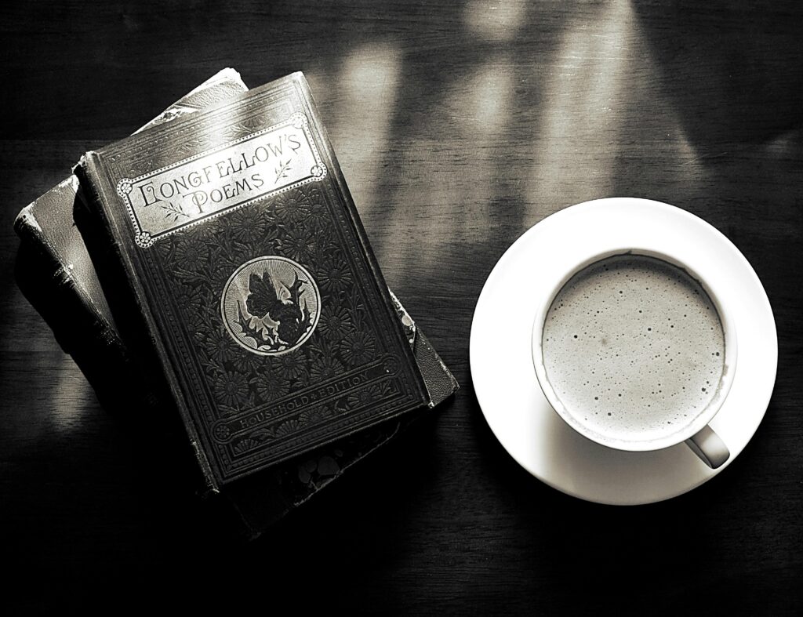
The saucer near (521, 380) is roughly 15.7 centimeters across.
The white ceramic cup near (674, 433) is roughly 9.4 centimeters across.
The coffee cup near (636, 352) is roughly 10.0 centimeters across.
A straight line from the coffee cup near (636, 352) to the white ceramic cup near (674, 433) would be 4.3 centimeters long.
From the lens, the saucer near (521, 380) is about 58.5 centimeters away.
